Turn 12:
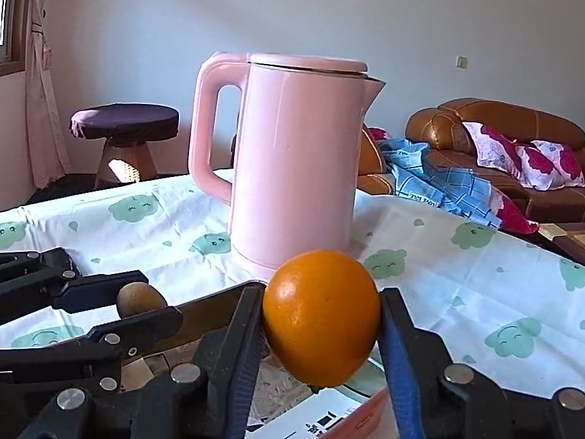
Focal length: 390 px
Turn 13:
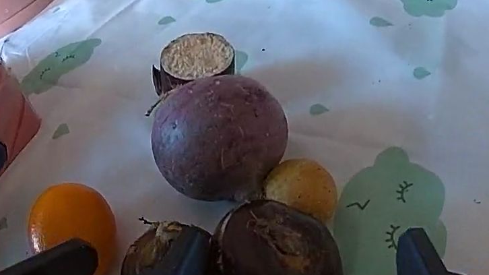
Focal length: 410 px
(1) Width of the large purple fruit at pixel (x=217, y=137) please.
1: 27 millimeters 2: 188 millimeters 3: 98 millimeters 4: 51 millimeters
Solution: 4
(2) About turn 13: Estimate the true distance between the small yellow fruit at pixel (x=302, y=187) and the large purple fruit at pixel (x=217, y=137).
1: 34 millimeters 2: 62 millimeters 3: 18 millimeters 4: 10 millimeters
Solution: 1
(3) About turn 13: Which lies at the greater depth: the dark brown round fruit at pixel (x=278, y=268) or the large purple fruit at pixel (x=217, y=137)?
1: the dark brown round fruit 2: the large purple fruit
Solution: 2
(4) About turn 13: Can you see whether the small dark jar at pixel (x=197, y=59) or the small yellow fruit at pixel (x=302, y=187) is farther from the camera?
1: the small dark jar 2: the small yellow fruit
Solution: 1
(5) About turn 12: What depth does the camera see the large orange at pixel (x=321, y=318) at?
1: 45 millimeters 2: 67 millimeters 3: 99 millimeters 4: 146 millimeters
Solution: 3
